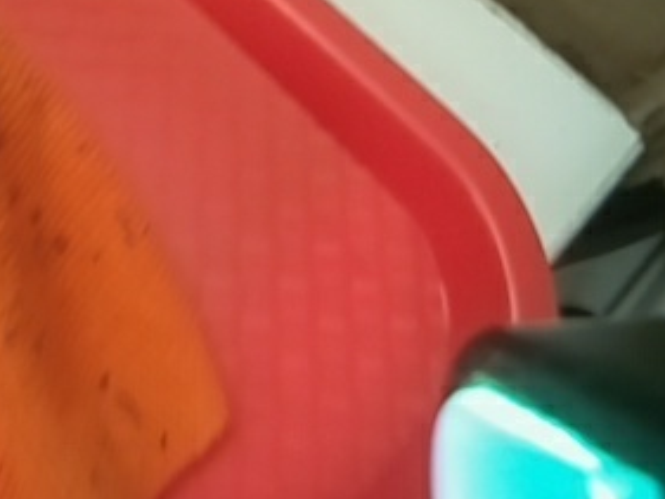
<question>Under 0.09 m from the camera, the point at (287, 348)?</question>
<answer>No.</answer>
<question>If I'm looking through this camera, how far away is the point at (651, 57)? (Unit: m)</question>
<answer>0.204</answer>
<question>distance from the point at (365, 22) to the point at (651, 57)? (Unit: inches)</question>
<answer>2.8</answer>
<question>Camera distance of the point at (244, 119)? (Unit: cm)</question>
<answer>18.4</answer>
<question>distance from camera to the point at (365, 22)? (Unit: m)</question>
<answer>0.197</answer>
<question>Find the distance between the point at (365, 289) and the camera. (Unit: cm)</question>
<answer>18.2</answer>
